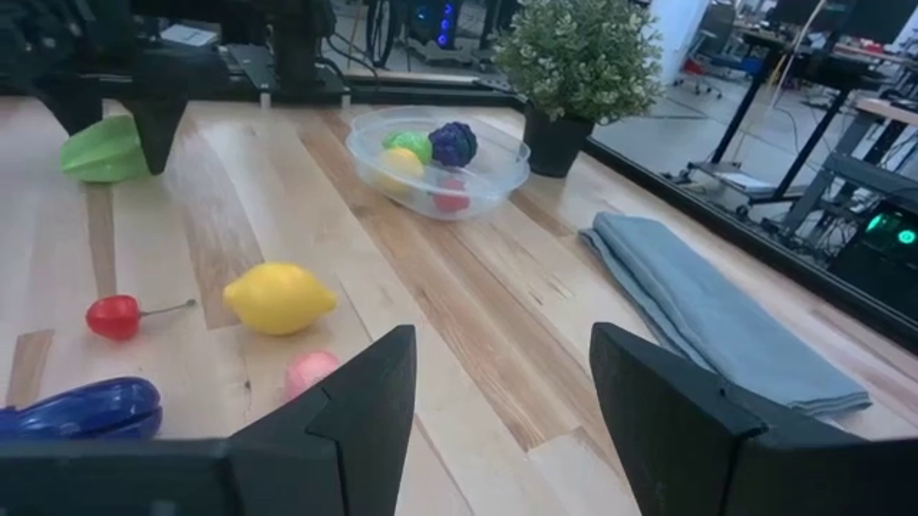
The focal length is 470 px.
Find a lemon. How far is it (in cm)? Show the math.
Position in the image: (278, 298)
Edges: (244, 322), (312, 274)
Apparent size = sqrt((312 - 244)^2 + (322 - 274)^2) = 83 px
Physical size ≈ 4.6 cm
Depth = focal length * physical size / apparent size = 470 * 4.6 / 83 = 26.0 cm
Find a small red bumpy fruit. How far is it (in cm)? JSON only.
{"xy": [451, 202], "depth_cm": 42.3}
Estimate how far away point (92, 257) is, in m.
0.31
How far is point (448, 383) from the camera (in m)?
0.28
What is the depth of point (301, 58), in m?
0.60
